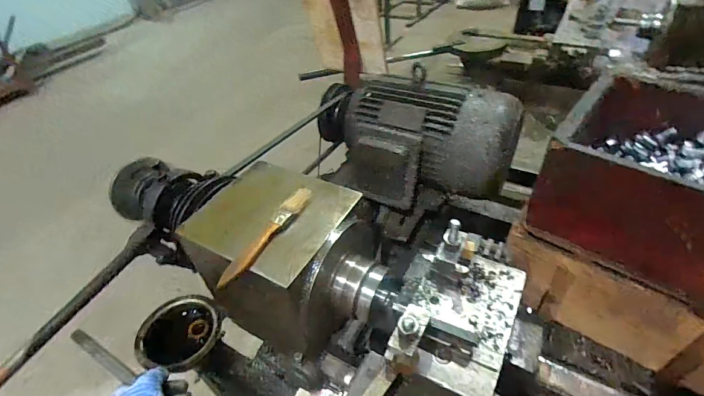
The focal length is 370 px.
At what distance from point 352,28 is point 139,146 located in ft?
3.407

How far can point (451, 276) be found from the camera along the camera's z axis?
18.23 inches

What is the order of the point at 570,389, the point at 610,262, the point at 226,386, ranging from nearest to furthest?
the point at 570,389 < the point at 610,262 < the point at 226,386

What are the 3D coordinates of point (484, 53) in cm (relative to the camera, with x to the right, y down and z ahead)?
(41.2, -45.1, 115.1)

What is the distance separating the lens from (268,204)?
46.5 cm

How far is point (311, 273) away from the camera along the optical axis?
387mm

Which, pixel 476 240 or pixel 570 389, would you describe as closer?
pixel 570 389

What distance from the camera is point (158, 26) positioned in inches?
60.57

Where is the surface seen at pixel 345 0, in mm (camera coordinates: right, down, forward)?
(-15, -433, 810)

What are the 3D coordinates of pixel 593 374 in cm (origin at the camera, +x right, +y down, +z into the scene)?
(36.0, 26.4, 55.1)

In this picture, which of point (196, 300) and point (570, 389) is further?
point (196, 300)

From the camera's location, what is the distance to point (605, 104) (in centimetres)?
58.2

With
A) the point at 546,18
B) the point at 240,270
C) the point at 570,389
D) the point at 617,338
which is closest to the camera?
the point at 240,270

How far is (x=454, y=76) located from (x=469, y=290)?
3.338ft

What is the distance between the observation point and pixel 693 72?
2.499ft

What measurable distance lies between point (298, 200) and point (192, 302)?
0.347m

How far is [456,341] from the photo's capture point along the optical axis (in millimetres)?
394

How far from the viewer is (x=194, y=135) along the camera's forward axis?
176.1 centimetres

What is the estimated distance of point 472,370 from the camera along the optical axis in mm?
385

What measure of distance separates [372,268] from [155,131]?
147.5 centimetres

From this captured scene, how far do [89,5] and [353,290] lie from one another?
5.068 ft

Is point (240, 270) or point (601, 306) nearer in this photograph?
point (240, 270)

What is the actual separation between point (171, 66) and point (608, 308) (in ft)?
5.752
